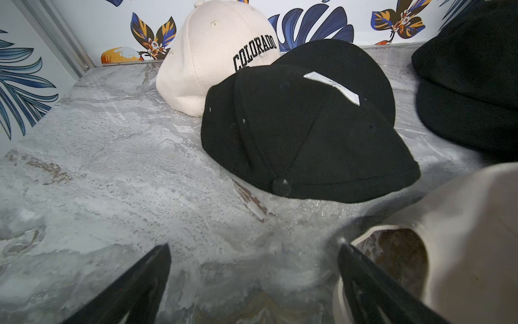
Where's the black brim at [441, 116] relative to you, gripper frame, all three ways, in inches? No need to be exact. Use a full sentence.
To touch the black brim at [441, 116], the robot must shift its gripper 9 in right, 1 in up and 6 in forward.

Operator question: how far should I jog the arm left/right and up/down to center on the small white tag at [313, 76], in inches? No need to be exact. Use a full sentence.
Getting the TCP in line with the small white tag takes 2 in right and 3 in up.

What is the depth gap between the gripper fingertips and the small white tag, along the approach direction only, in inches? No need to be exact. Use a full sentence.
The forward offset of the small white tag from the gripper's fingertips along the approach axis is 4 in.

